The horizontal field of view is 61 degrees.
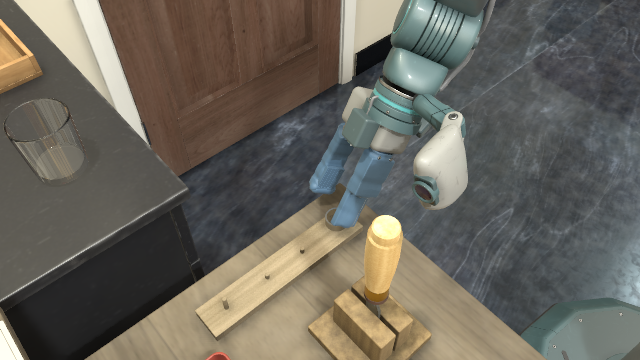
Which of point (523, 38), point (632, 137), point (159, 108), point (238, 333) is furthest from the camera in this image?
point (523, 38)

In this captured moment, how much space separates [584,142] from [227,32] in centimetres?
128.8

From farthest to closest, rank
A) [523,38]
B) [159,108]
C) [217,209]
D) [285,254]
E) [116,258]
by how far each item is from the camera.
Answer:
[523,38]
[217,209]
[159,108]
[116,258]
[285,254]

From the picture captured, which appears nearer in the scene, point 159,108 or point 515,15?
point 159,108

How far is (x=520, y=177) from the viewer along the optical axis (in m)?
1.81

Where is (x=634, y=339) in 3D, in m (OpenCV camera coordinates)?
(0.722, 0.366, 1.241)

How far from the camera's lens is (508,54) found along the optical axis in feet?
7.34

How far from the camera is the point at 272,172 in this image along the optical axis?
1.83m

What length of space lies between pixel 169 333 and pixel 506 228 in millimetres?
1301

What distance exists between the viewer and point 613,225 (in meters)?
1.69

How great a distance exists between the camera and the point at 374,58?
2.16m

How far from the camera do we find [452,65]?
0.57 meters

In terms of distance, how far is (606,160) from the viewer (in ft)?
6.11

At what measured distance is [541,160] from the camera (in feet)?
6.11

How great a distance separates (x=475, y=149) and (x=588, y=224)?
17.13 inches

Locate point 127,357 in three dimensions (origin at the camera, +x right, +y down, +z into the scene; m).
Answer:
(-0.215, 0.198, 0.603)

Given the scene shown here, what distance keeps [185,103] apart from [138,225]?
100.1cm

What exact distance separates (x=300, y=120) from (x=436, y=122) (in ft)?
4.81

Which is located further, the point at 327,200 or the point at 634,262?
the point at 634,262

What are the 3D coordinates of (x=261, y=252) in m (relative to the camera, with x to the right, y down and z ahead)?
(-0.075, 0.093, 0.691)

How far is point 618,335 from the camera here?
1.25 meters

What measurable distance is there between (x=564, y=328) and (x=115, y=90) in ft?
4.14
